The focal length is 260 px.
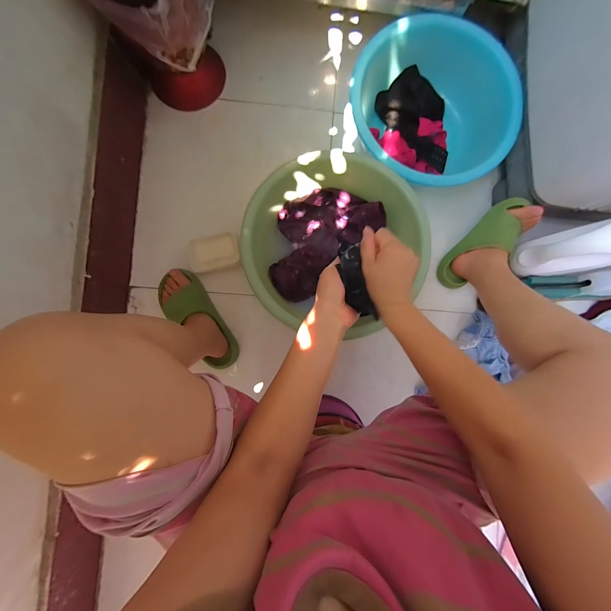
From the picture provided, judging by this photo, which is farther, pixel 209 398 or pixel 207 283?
pixel 207 283

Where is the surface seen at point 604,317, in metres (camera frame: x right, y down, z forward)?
(0.739, 0.029, 0.654)

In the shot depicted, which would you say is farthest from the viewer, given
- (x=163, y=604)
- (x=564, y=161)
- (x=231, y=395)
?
(x=564, y=161)

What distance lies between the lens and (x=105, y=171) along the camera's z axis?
1.825 feet

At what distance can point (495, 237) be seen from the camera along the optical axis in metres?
0.604

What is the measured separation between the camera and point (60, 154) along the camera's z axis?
1.604 feet

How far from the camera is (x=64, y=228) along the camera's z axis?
0.502m

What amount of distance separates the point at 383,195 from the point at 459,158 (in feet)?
0.935

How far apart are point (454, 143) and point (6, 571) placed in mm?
1266

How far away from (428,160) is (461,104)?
5.60 inches

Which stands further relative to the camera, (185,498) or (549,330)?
(549,330)

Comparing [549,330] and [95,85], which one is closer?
[549,330]

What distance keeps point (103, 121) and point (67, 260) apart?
0.966ft

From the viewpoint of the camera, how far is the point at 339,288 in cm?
37.1

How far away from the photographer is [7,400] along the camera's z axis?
0.189 m

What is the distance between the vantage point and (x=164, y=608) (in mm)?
173

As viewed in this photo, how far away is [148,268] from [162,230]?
0.102 m

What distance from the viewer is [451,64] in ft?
2.004

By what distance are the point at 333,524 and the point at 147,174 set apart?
0.798 m

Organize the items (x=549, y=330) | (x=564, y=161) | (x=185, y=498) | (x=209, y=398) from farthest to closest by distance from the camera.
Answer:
1. (x=564, y=161)
2. (x=549, y=330)
3. (x=209, y=398)
4. (x=185, y=498)

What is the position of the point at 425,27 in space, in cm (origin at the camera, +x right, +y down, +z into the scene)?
(26.3, -60.6, 57.8)

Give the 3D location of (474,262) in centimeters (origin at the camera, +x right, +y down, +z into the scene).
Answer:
(39.2, -10.0, 61.3)

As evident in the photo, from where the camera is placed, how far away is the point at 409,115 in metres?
0.620
